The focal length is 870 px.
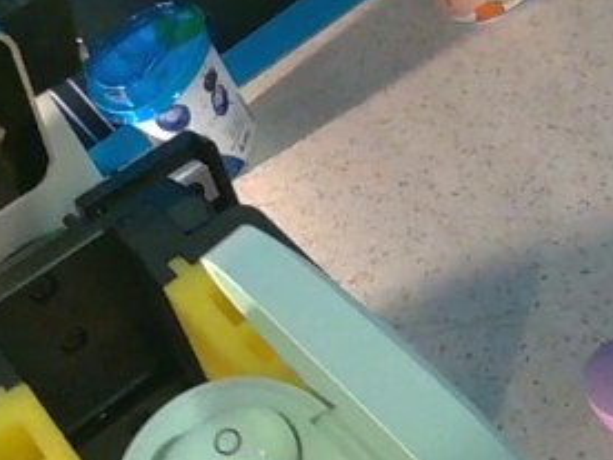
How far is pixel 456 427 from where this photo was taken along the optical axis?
0.397 ft

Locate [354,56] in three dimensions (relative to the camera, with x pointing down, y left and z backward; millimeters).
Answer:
(-124, -33, -634)

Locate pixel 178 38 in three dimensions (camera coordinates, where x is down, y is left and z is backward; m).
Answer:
(-0.124, 0.083, -0.557)

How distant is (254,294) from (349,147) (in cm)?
44.9

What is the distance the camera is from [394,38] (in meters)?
0.624

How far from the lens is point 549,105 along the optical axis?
1.703ft

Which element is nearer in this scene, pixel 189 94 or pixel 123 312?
pixel 123 312

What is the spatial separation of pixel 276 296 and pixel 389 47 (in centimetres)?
51.1

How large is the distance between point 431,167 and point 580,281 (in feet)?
0.399

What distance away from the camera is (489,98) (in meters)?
0.545

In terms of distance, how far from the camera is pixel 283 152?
1.984 ft

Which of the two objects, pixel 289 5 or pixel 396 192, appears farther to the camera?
pixel 289 5

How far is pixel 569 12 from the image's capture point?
1.832 ft

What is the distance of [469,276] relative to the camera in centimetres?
47.3

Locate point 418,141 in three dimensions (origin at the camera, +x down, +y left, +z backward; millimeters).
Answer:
(-55, -67, -551)

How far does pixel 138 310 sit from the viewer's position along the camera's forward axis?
0.618ft

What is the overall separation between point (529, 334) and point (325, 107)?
23.9 centimetres

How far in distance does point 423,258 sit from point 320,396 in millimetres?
360

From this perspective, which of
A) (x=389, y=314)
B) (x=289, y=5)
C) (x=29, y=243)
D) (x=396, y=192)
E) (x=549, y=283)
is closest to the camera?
(x=29, y=243)

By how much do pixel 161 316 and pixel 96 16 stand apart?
0.543 meters

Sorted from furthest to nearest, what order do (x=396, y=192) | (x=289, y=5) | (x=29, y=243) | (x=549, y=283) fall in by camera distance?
(x=289, y=5) → (x=396, y=192) → (x=549, y=283) → (x=29, y=243)

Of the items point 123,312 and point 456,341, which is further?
point 456,341

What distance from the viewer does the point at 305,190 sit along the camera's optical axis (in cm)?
57.1
